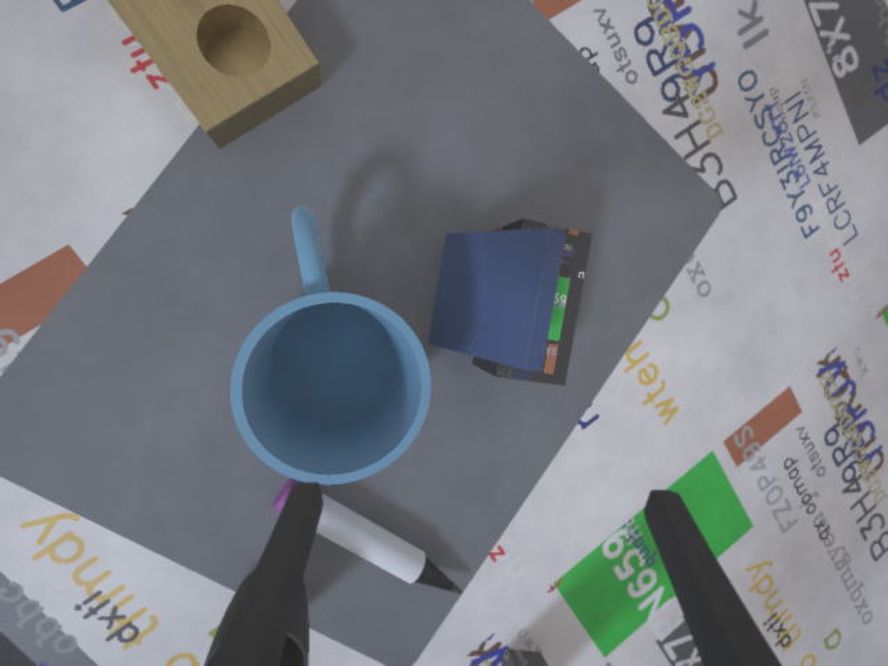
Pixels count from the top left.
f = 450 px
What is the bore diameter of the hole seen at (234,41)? 1.2 in
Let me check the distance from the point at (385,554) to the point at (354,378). 4.0 in
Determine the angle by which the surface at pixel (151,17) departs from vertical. 90°
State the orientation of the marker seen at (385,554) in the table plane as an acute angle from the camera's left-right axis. 36°
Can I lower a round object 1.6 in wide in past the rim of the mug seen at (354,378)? yes
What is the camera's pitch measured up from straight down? 15°
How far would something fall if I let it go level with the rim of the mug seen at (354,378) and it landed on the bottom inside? 2.9 in
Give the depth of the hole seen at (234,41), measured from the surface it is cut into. 0.8 in
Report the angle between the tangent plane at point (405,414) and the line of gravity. 1°
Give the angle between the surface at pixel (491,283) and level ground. 65°
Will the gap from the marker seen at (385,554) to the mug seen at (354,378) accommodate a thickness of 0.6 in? yes
